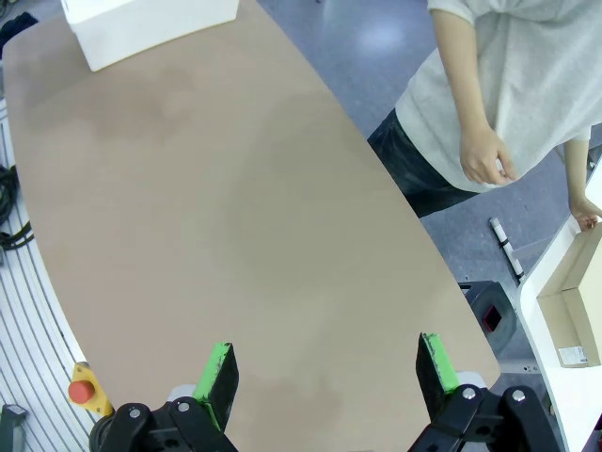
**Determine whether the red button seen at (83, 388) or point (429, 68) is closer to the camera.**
The red button seen at (83, 388).

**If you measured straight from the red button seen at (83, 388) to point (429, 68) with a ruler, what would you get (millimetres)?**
834 mm.

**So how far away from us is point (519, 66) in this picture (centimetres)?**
42.6 cm.

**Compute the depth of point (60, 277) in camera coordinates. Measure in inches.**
16.9 in.

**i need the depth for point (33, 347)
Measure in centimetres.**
48.2 cm.

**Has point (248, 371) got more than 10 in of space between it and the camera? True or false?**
True.

